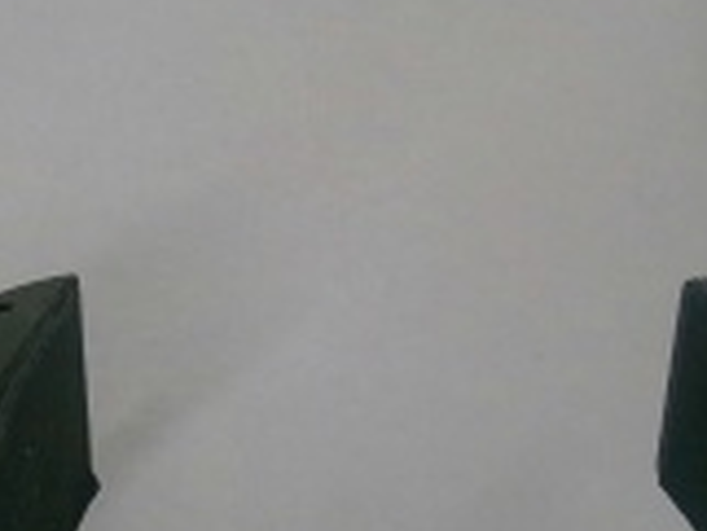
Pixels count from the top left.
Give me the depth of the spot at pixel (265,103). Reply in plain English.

In this image, the depth of the spot at pixel (265,103) is roughly 19.2 cm.

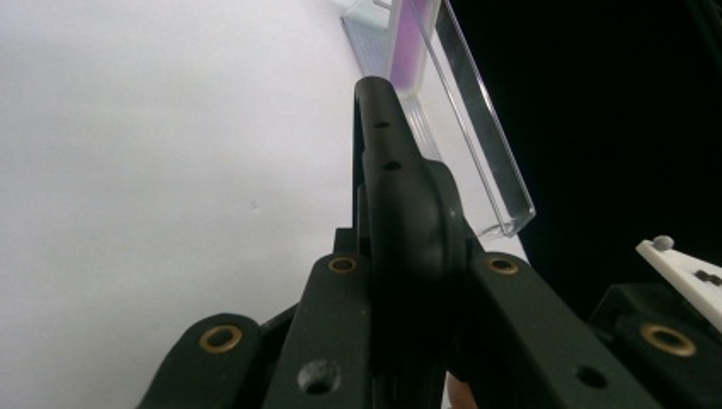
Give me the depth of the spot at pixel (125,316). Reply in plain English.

In this image, the depth of the spot at pixel (125,316) is roughly 15.5 cm.

